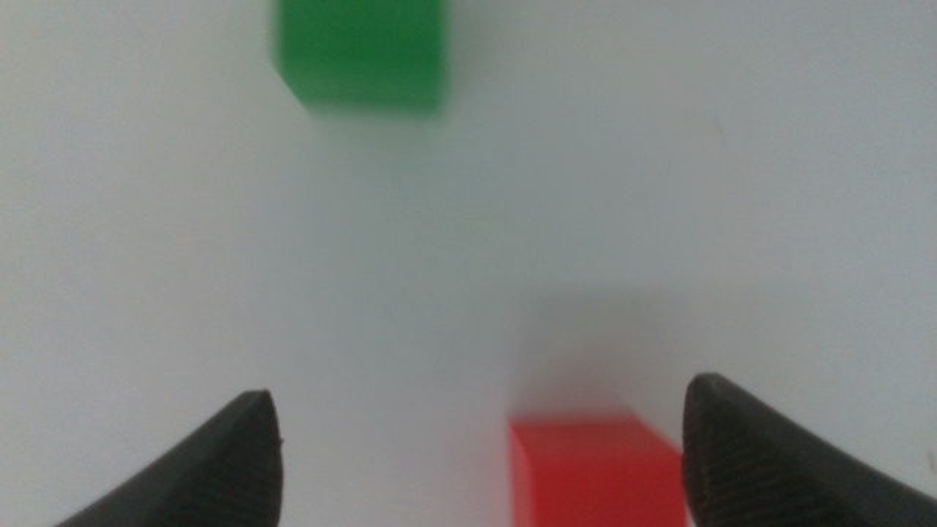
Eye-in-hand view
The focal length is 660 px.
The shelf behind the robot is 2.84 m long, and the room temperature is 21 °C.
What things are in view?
Green block, red block, two dark gripper fingers, pale surface
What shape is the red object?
A cube or box shape
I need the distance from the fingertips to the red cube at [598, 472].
approximately 2.5 in
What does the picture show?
A blurry view of a pale surface with a green block at the top, a red block at the bottom, and two dark gripper fingers at the lower edge.
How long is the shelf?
2.84 m
